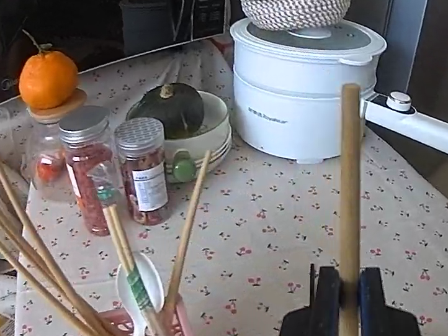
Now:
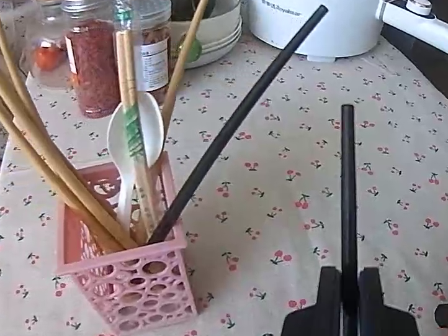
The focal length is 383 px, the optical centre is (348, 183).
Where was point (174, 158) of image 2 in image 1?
[182, 279]
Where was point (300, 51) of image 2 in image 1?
[290, 156]
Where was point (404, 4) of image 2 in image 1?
[384, 101]
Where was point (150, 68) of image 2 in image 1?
[149, 191]
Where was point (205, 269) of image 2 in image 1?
out of view
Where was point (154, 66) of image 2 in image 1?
[153, 188]
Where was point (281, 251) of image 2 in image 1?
out of view
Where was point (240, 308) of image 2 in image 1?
out of view
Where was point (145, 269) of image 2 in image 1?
out of view
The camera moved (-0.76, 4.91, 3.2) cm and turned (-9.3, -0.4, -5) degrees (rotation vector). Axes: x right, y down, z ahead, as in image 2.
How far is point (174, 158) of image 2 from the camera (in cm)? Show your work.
Match in image 1: (182, 279)
Lens distortion: too large to triangulate
Depth ≈ 35.4 cm
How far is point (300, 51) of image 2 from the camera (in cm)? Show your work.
Match in image 1: (290, 156)
Lens distortion: too large to triangulate
Depth ≈ 51.6 cm
